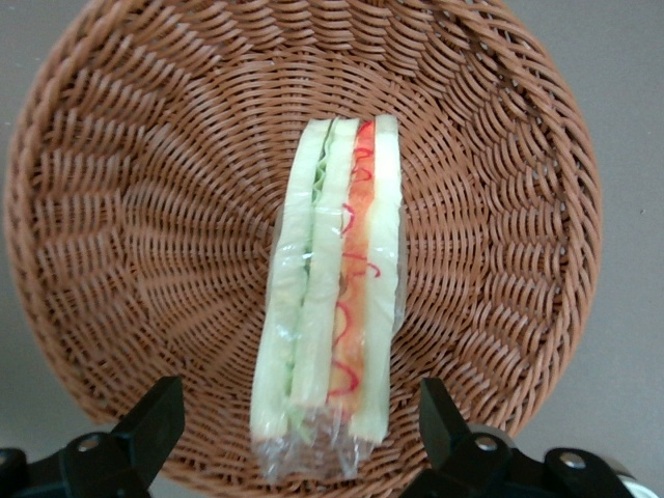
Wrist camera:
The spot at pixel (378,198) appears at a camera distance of 0.171 meters.
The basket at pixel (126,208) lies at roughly 0.243 meters from the camera.
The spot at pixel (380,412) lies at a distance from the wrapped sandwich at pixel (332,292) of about 0.045 meters.
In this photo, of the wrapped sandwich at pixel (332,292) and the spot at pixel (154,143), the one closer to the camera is the wrapped sandwich at pixel (332,292).
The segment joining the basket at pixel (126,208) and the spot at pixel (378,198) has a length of 0.162 meters.
